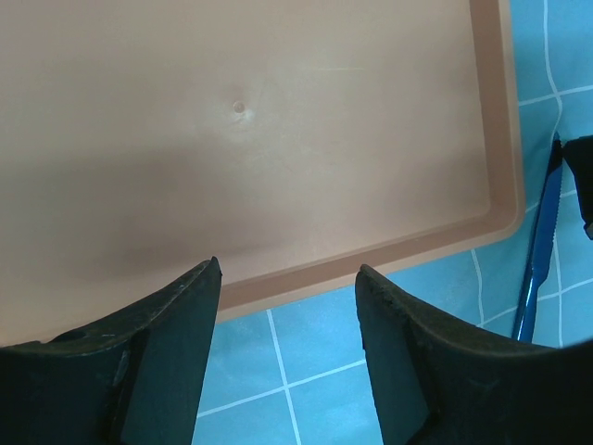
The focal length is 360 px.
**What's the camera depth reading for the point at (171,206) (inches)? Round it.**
8

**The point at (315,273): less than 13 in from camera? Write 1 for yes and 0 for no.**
1

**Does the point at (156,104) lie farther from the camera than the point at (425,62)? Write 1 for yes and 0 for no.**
0

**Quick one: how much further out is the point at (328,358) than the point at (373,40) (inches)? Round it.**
2

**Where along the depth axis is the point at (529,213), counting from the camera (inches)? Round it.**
11

